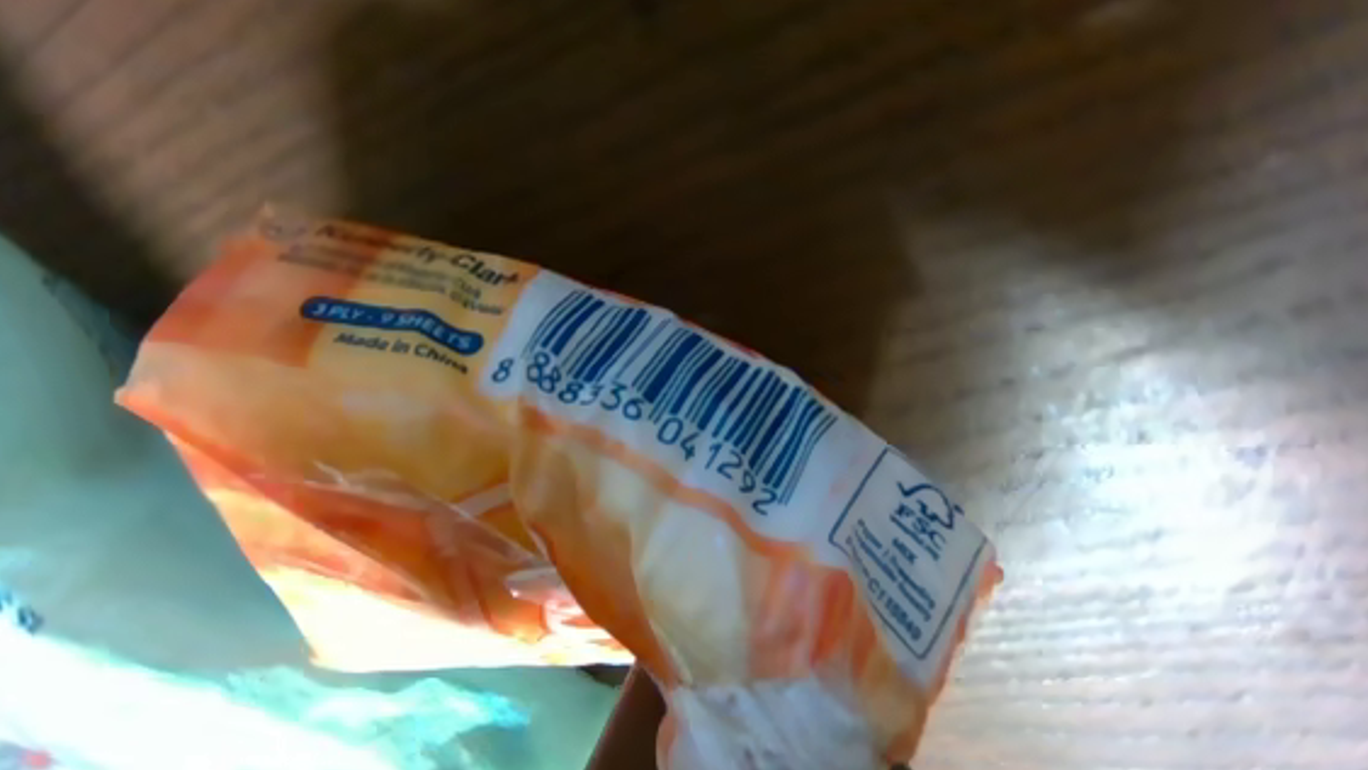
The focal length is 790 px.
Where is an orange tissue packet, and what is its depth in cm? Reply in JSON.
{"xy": [613, 491], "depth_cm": 6.1}
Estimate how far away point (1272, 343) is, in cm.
7.2
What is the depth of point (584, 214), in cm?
8.1
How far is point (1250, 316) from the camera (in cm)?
7.1
